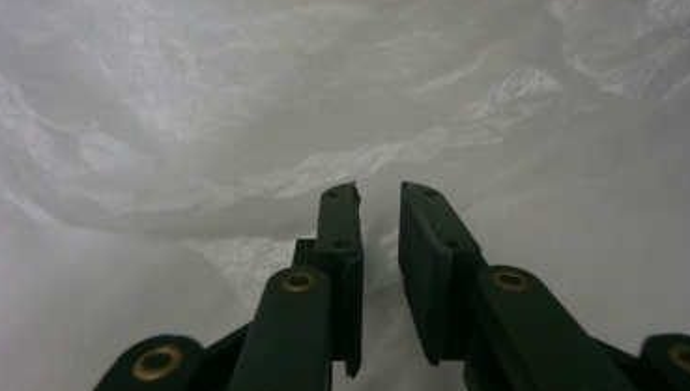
Which would the camera see as farther away: the spot at pixel (x=100, y=55) or the spot at pixel (x=384, y=382)? Format: JSON
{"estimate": "spot at pixel (x=100, y=55)"}
How far into the scene is the spot at pixel (x=488, y=238), counting from the camera? Use m. Format: JSON
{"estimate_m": 0.116}
Is the separation between the spot at pixel (x=388, y=320) and the camera under 0.2 metres? Format: JSON
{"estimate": true}
Determine whether the spot at pixel (x=657, y=305) is located at a distance greater than 0.2 metres from the camera. Format: JSON
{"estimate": false}
Ranking the spot at pixel (x=281, y=221) and the spot at pixel (x=113, y=0) by distance from the camera, which comes out farther? Format: JSON
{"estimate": "spot at pixel (x=113, y=0)"}
Find the distance between the spot at pixel (x=388, y=320) and the spot at pixel (x=281, y=221). Use m. Format: JSON
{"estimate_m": 0.042}
